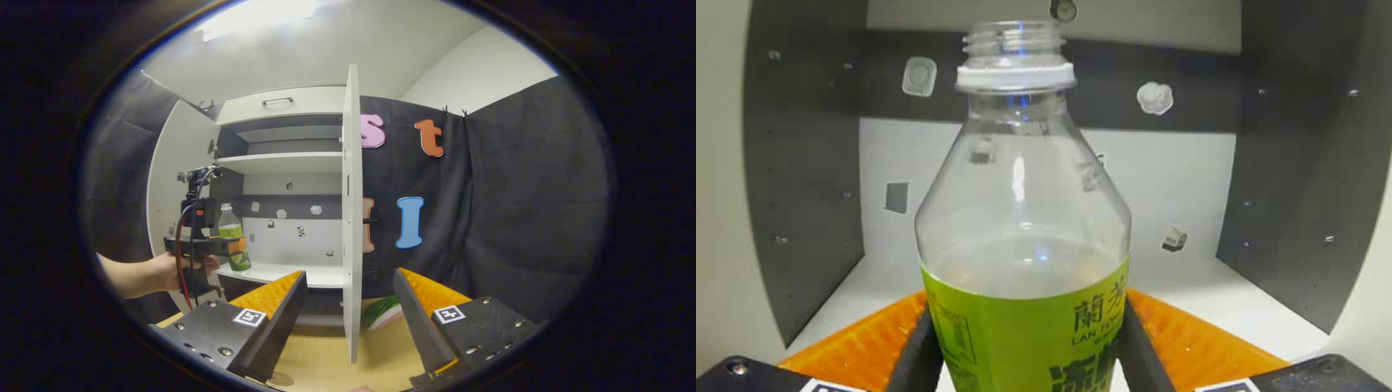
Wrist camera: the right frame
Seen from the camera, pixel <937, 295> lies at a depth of 112 millimetres.
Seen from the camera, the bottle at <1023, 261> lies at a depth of 103 millimetres.
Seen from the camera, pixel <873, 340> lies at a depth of 113 millimetres.
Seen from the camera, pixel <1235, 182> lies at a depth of 519 millimetres.
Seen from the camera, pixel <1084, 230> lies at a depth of 108 millimetres.
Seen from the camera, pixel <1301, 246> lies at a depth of 374 millimetres.
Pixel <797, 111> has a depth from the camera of 280 millimetres.
